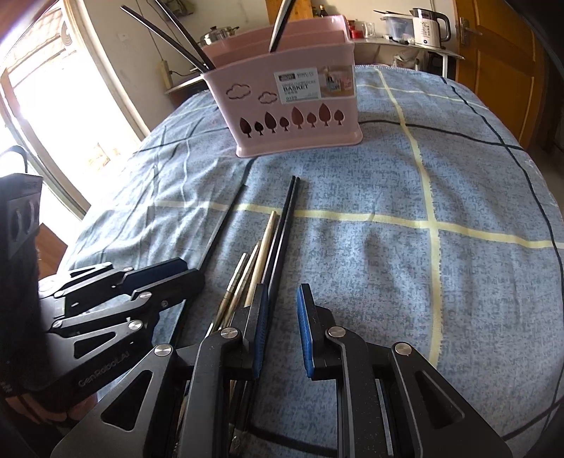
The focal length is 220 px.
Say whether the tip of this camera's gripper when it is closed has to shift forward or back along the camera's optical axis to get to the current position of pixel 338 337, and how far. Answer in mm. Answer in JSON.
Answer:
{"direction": "back", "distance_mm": 55}

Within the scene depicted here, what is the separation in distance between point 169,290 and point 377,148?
220 millimetres

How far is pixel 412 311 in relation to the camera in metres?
0.106

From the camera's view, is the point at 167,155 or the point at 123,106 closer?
the point at 167,155

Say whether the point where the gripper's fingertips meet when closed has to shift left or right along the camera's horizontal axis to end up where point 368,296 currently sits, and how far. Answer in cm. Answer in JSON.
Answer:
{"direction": "right", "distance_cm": 5.2}

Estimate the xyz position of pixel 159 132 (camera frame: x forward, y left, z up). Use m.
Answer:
(0.409, 0.285, 0.245)

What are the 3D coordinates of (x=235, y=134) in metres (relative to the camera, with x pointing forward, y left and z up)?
(0.220, 0.050, 0.115)

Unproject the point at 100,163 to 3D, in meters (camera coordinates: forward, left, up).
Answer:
(2.778, 3.306, 1.333)

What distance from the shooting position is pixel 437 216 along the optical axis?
0.436ft

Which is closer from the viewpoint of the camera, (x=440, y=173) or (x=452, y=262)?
(x=452, y=262)

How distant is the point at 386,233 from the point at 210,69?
0.218 m

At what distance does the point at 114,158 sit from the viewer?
2.828 m

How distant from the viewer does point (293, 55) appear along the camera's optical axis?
13.8 centimetres

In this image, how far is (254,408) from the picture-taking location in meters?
0.098

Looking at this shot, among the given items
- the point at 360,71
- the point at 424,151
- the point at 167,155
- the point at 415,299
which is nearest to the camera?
the point at 415,299

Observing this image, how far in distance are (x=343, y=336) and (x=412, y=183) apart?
14.5cm

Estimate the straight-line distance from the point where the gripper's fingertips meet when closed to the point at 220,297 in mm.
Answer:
47

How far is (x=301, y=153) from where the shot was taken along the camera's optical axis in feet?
0.690

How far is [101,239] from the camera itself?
238mm

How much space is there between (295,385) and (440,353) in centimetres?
8.7

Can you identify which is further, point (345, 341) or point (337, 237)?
point (337, 237)

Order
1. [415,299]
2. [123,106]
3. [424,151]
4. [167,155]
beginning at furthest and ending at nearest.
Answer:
[123,106] → [167,155] → [424,151] → [415,299]

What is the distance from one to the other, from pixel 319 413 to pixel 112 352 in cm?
10.9

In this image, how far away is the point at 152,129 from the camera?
3.807 feet

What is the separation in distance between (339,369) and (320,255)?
0.086 metres

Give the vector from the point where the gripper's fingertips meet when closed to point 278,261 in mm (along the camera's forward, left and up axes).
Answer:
(19, 3, 20)

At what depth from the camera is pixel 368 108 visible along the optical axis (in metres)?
0.244
